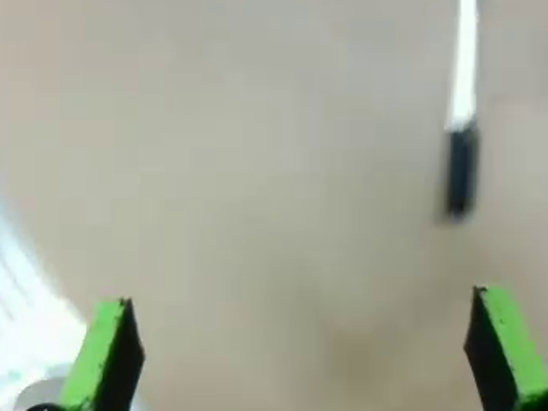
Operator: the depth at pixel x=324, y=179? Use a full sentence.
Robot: The depth of pixel x=324, y=179 is 33.1 cm.
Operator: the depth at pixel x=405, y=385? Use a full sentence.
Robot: The depth of pixel x=405, y=385 is 33.8 cm.
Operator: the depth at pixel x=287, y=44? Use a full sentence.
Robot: The depth of pixel x=287, y=44 is 32.4 cm.
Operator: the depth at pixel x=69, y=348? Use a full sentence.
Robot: The depth of pixel x=69, y=348 is 53.7 cm.
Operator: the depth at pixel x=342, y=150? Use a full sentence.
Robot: The depth of pixel x=342, y=150 is 32.6 cm.
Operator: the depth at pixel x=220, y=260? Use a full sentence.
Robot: The depth of pixel x=220, y=260 is 34.9 cm.
